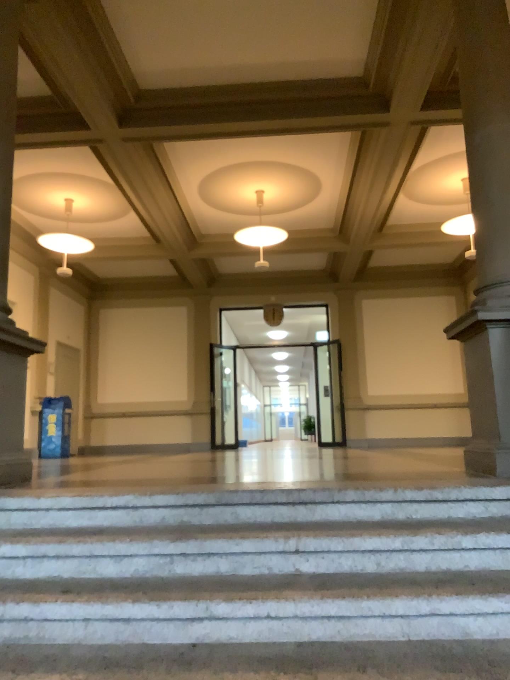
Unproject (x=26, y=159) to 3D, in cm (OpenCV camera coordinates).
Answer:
(-172, -131, 433)

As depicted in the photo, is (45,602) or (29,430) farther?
(29,430)

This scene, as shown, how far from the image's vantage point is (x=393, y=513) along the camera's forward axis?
8.38 ft

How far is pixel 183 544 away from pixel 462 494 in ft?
4.21

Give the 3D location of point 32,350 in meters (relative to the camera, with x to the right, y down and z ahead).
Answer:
(-1.43, 0.12, 3.67)

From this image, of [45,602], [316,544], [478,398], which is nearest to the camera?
[45,602]

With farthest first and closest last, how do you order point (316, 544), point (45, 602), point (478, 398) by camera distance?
point (478, 398) > point (316, 544) > point (45, 602)

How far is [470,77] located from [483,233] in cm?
106

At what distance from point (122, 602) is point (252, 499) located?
0.80m

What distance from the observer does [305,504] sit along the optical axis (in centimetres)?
261

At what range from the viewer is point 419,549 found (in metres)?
2.30

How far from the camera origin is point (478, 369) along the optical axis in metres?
3.43

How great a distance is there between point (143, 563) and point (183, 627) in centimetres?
42

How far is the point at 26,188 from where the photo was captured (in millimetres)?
4555

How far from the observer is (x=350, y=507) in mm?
2574

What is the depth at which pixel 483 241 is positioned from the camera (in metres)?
3.32

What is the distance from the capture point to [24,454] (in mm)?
3479

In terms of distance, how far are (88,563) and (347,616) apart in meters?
1.09

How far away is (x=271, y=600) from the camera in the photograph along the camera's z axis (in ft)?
6.71

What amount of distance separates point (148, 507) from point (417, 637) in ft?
4.24

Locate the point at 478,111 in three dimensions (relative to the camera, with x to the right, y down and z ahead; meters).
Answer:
(1.37, -1.35, 3.48)
